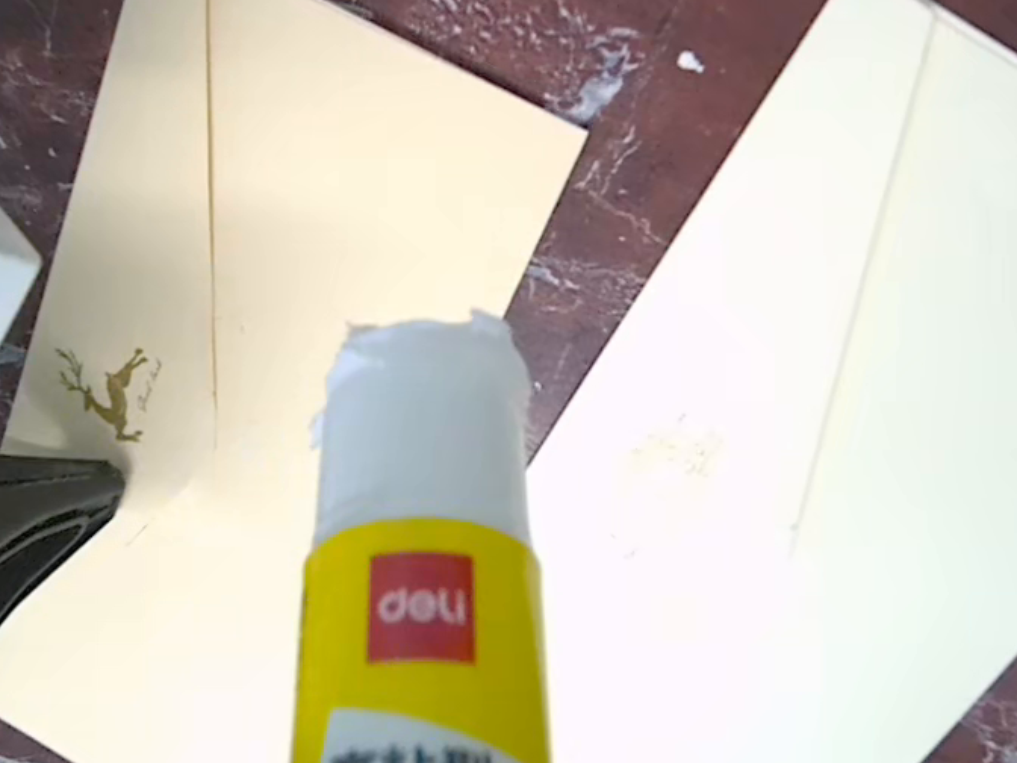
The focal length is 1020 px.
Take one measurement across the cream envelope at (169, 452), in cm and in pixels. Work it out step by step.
Physical span ~ 21.8 cm
Opposite edges: (37, 737), (368, 25)
Apparent span = sqrt((368 - 37)**2 + (737 - 25)**2) = 785 px
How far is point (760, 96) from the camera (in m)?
0.21
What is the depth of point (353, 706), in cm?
9.0
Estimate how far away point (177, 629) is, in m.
0.28
